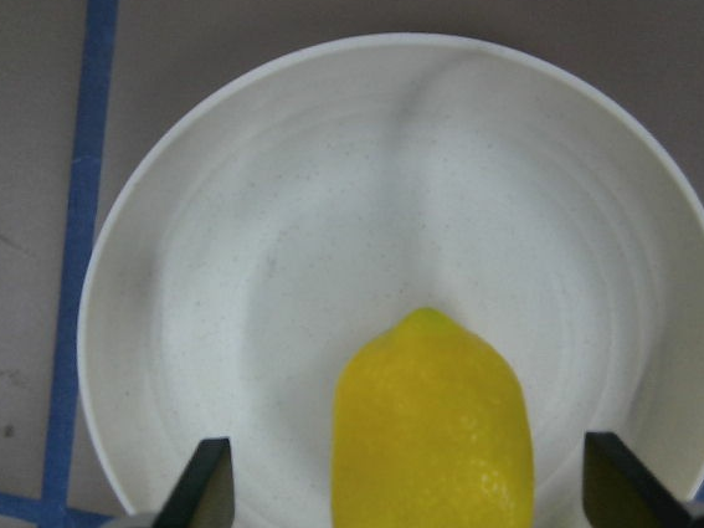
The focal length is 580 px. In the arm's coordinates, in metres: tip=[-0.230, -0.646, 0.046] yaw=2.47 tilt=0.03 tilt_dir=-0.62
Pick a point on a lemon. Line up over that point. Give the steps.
Lemon: at (433, 440)
Spot straight below the gripper: (403, 447)
Offset right in the picture ≈ 0.006 m
Offset up in the picture ≈ 0.010 m
Picture right, in the arm's axes = (cos(yaw), sin(yaw)) = (cos(2.47), sin(2.47)) = (-0.783, 0.622)
Picture up, in the arm's axes = (-sin(yaw), cos(yaw)) = (-0.622, -0.783)
Move = offset right * picture right + offset up * picture up = 0.006 * (-0.783, 0.622) + 0.010 * (-0.622, -0.783) = (-0.011, -0.004) m
Target = tip + move = (-0.230, -0.646) + (-0.011, -0.004) = (-0.241, -0.650) m
Length of the move = sqrt((-0.011)^2 + (-0.004)^2) = 0.012 m
Lined up before moving (within 0.02 m)? 0.012 < 0.02, so yes
